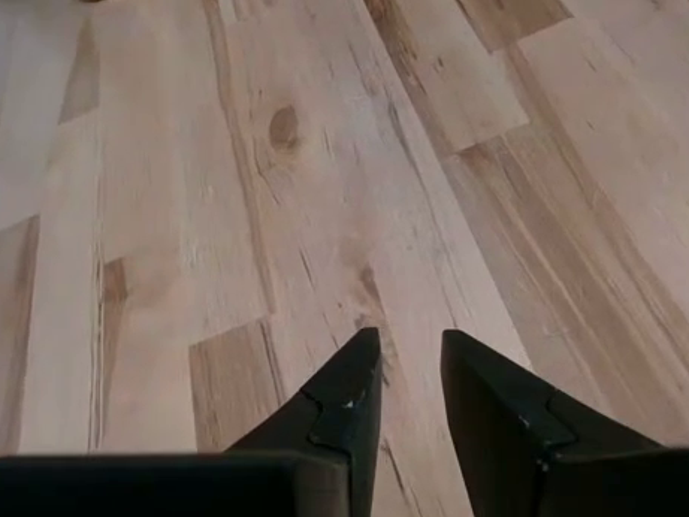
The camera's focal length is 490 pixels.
The image puts the point at (x=18, y=226) at a depth of 11.7 inches.
Checking the point at (x=658, y=124) against the point at (x=135, y=165), the farther from the camera turns out to be the point at (x=135, y=165).
Of the point at (x=659, y=227) and the point at (x=389, y=32), the lower depth value goes to the point at (x=659, y=227).
Checking the point at (x=659, y=20) against the point at (x=85, y=20), the one with less depth is the point at (x=659, y=20).
A string stretched from the point at (x=85, y=20) to the point at (x=18, y=226) would measure 7.4 inches.
The point at (x=389, y=32) and the point at (x=658, y=124) sit about 5.8 inches from each other.
The vector from the point at (x=659, y=20) to the point at (x=135, y=165) has a length of 11.1 inches.
